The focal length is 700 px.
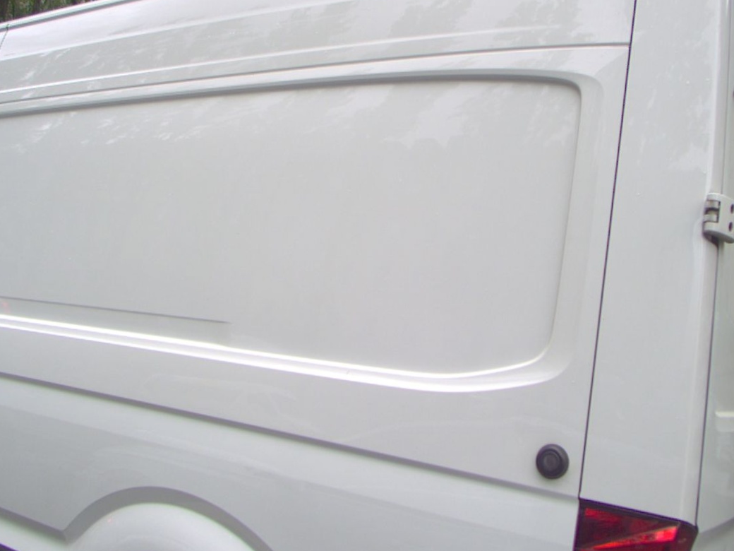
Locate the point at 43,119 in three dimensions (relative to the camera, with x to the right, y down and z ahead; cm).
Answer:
(-110, -50, 252)

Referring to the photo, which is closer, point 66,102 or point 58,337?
point 58,337

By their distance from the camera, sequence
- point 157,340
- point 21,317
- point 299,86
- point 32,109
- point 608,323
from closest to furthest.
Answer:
1. point 608,323
2. point 299,86
3. point 157,340
4. point 21,317
5. point 32,109

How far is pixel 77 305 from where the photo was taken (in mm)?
2197

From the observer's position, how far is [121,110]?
228 centimetres

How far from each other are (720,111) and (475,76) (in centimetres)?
45

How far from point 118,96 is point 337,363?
1.18m

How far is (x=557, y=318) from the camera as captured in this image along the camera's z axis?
119 centimetres

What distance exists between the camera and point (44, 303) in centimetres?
230

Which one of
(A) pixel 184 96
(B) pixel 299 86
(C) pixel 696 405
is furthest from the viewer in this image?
(A) pixel 184 96

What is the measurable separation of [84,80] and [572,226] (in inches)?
69.4

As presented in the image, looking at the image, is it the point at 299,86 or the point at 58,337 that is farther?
the point at 58,337

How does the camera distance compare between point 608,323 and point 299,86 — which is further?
point 299,86

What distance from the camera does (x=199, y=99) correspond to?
6.89 ft

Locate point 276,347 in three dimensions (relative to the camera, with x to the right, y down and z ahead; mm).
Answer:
(-195, 153, 1526)

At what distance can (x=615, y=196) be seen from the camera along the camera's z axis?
1379mm

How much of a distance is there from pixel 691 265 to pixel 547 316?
243mm

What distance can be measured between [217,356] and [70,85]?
1.19 meters

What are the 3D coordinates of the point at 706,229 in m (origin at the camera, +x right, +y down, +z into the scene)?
(0.63, -0.08, 1.28)

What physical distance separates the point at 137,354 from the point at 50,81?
1.12 m

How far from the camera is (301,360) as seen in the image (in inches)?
67.9

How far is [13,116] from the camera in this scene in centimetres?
264

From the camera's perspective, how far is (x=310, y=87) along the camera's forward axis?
169 cm
